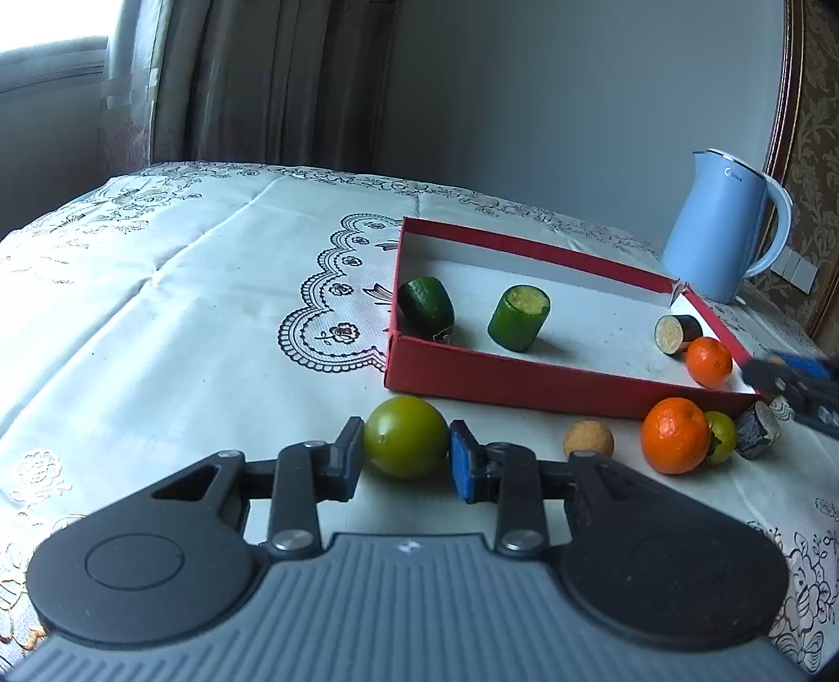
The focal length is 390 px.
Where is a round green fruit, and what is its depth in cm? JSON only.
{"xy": [405, 445], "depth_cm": 13.5}
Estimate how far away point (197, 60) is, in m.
0.546
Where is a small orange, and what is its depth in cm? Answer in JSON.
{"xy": [709, 362], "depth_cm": 24.4}
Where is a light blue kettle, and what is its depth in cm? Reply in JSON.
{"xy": [724, 233], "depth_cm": 43.9}
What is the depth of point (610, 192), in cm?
106.1
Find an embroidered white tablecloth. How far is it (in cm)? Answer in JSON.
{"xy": [184, 325], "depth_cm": 21.2}
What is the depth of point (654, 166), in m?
0.951
